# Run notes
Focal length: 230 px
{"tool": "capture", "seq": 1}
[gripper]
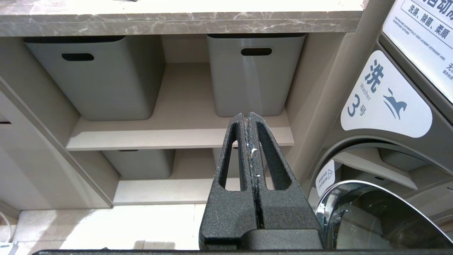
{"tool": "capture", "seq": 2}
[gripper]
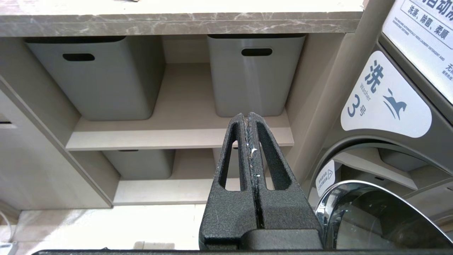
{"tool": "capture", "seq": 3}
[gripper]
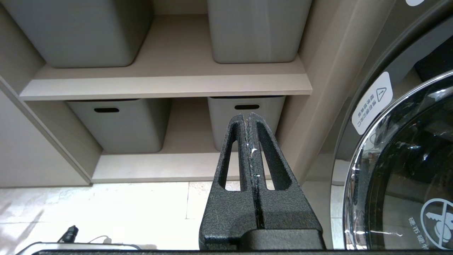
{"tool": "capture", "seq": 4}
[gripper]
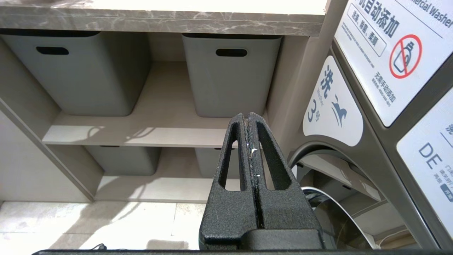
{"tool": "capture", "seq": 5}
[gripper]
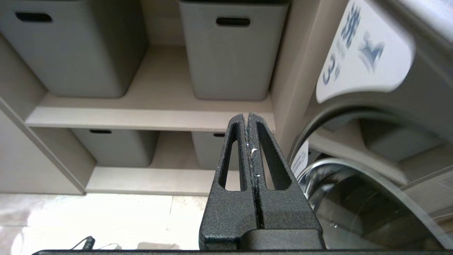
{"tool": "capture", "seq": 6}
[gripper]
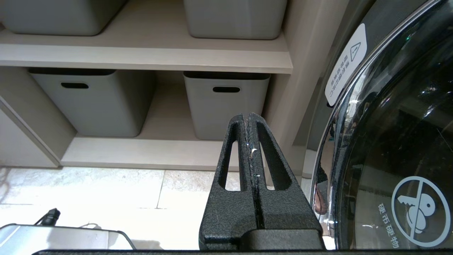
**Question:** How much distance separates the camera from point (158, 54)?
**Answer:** 53.0 centimetres

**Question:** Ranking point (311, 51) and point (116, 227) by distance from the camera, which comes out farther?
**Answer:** Point (116, 227)

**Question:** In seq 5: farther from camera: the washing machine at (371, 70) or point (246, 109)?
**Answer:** Point (246, 109)

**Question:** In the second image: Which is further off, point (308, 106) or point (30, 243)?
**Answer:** Point (30, 243)

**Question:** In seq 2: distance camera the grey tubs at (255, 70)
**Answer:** 63.3 centimetres

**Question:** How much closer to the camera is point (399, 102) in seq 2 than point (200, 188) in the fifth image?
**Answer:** 68.4 centimetres

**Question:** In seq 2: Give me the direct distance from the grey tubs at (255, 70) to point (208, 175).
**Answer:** 62.0 centimetres

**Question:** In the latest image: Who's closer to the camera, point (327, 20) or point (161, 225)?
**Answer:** Point (327, 20)

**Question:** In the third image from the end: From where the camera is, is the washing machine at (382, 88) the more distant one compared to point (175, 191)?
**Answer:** No

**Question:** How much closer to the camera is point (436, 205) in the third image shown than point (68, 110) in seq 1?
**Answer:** 47.4 centimetres

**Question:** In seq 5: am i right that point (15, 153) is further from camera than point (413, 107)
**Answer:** Yes

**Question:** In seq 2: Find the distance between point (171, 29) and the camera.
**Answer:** 38.8 centimetres

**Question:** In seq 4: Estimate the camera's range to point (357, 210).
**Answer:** 60.4 centimetres

